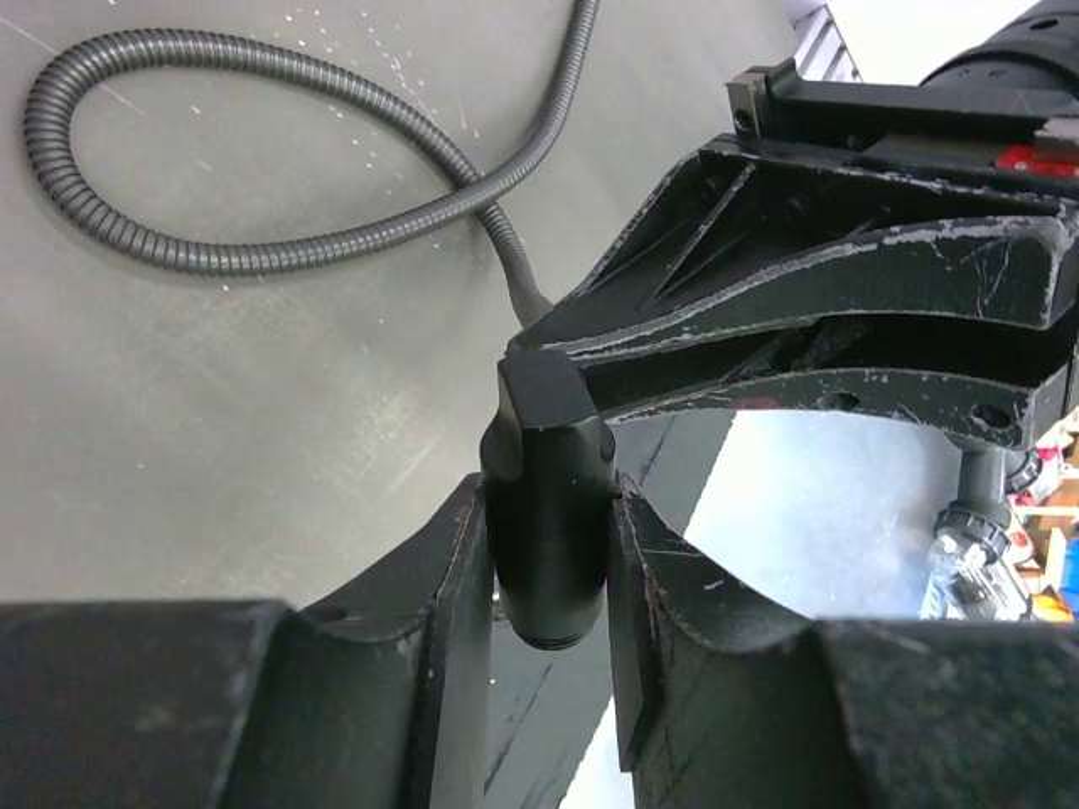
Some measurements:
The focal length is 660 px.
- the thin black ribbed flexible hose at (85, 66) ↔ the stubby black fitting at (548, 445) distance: 27.3 centimeters
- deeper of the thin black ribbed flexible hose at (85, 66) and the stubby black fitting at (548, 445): the thin black ribbed flexible hose
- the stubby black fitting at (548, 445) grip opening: 2.4 centimeters
